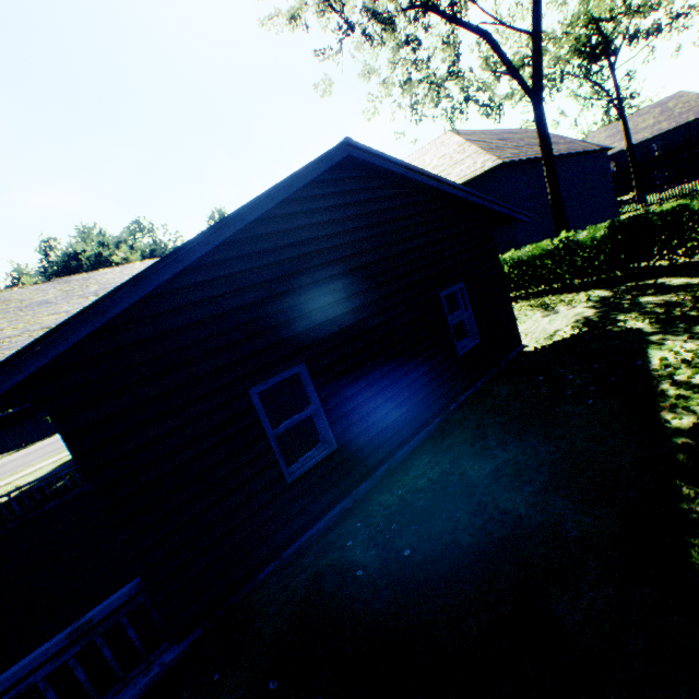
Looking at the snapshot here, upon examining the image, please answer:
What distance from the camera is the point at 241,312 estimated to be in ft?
16.8

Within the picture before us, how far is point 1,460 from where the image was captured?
31281 millimetres

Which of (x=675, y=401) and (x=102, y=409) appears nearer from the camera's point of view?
(x=102, y=409)

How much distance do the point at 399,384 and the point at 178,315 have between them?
13.9 feet

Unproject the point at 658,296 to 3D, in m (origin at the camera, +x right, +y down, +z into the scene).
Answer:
(8.00, -1.37, 9.06)

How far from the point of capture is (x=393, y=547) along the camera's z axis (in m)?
4.25

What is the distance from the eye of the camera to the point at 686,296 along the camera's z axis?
830 cm

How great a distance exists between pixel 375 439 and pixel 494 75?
665 inches

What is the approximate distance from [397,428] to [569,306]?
7846 mm

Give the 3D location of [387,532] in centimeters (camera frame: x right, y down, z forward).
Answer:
(50, 241, 461)

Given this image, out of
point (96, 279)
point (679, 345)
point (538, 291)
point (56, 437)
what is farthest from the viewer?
point (56, 437)

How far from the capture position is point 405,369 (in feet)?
23.6

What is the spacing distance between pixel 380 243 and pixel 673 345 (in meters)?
5.61

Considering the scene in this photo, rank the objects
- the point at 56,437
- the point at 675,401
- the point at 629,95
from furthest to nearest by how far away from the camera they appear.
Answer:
the point at 629,95
the point at 56,437
the point at 675,401

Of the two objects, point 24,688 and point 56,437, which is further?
point 56,437

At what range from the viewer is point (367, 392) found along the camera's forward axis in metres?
6.52

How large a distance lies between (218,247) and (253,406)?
7.72 ft

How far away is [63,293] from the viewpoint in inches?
264

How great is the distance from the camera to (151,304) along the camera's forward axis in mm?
4410

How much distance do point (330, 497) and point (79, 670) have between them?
348 centimetres

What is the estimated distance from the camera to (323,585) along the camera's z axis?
13.6 ft

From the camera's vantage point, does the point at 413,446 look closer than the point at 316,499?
No

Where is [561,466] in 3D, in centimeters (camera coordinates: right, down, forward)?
(271, 150, 446)
